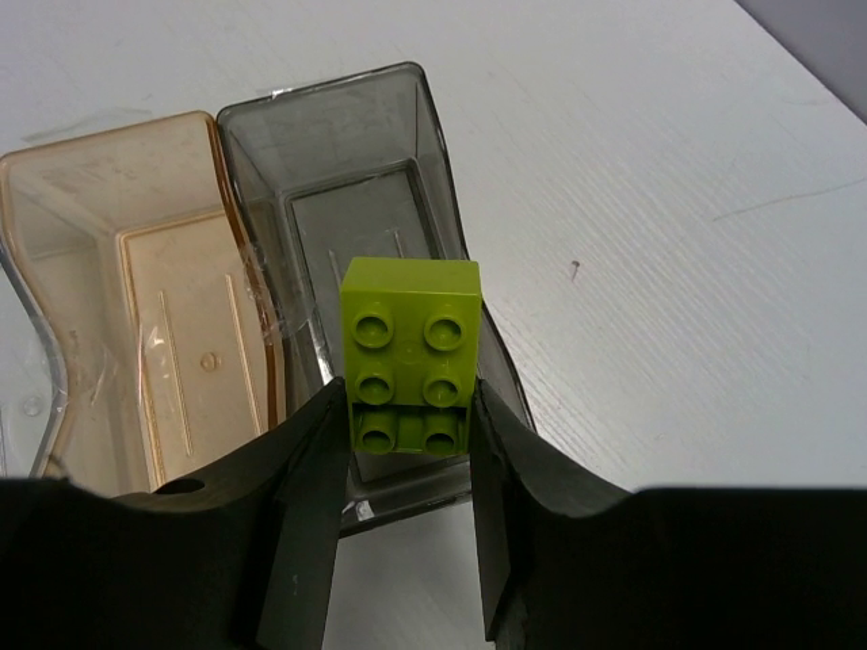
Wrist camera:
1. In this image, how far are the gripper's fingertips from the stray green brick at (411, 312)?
It's 3.4 centimetres.
